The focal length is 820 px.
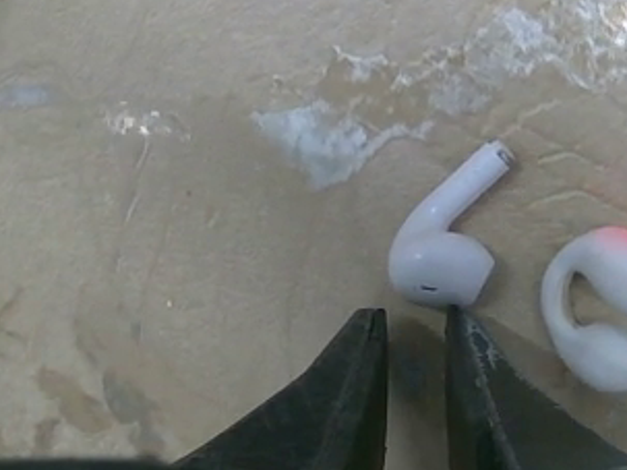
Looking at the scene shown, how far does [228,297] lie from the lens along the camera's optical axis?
0.542ft

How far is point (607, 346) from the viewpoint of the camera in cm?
13.2

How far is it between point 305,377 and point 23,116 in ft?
0.327

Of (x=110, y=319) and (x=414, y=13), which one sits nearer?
(x=414, y=13)

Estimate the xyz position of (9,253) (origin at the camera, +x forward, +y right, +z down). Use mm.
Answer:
(182, -64, 4)

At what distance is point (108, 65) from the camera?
0.169m

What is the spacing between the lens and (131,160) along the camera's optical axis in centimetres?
16.9

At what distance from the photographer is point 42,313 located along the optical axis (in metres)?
0.180

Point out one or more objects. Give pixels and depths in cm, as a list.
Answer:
- table (56, 241): 17.7 cm

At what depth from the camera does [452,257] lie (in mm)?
144

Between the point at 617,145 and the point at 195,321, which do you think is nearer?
the point at 617,145

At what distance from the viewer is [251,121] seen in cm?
16.0

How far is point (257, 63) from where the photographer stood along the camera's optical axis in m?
0.158

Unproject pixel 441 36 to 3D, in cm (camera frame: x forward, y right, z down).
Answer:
(14.5, 2.3, -3.6)

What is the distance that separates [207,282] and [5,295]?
0.156 feet
